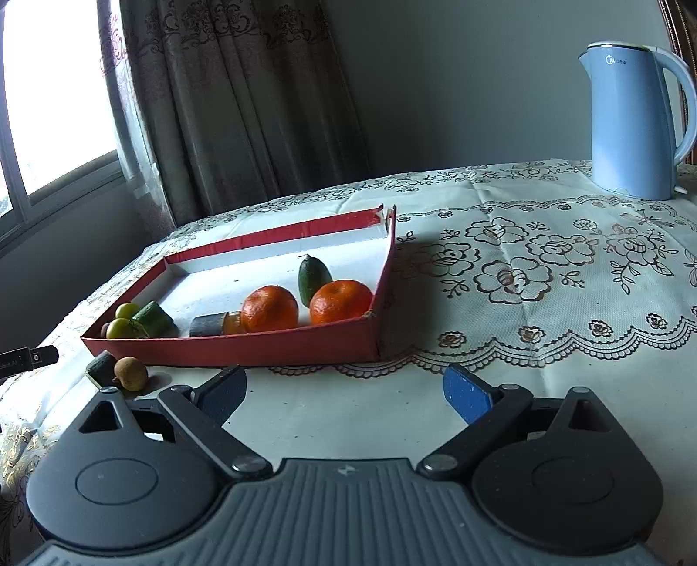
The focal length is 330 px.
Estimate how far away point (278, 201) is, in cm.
65.7
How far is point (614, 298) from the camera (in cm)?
17.9
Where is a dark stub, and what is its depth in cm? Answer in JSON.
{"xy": [101, 368], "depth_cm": 21.3}
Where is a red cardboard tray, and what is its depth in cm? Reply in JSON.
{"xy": [270, 346], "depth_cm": 20.1}
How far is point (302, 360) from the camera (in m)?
0.205
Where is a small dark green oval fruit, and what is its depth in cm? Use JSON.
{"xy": [312, 274], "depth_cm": 25.6}
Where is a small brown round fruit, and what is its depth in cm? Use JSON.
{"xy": [131, 373], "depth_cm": 21.4}
